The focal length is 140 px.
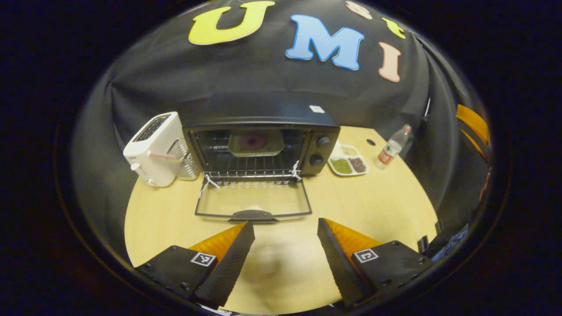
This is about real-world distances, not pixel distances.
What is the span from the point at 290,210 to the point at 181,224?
0.30 metres

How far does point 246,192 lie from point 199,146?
186mm

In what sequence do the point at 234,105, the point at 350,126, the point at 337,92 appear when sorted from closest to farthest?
the point at 234,105 < the point at 337,92 < the point at 350,126

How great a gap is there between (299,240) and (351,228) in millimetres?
147

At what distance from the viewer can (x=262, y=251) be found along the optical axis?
25.1cm

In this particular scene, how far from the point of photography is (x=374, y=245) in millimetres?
71

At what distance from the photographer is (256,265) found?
221 millimetres

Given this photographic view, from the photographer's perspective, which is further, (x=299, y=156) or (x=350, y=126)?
(x=350, y=126)

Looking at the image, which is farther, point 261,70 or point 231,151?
point 261,70

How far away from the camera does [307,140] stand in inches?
12.17

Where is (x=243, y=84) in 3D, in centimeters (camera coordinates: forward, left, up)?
(46.8, 15.1, 34.2)

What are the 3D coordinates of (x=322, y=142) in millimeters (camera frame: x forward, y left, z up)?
(301, -89, 45)

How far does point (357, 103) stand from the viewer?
0.59 meters

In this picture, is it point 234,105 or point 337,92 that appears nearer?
point 234,105

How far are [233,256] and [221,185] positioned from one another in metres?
0.33

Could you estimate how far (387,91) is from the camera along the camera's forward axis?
52.9cm

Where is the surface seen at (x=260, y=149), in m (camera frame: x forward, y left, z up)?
(0.392, 0.061, 0.036)

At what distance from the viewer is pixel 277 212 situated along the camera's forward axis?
13.06 inches

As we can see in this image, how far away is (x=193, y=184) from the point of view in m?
0.37

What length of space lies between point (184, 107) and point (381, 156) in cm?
86.1

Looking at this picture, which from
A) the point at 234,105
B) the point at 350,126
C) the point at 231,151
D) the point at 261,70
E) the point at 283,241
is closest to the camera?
the point at 283,241

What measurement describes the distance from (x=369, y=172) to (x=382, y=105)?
19.98 inches

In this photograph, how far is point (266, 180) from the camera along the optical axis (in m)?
0.40
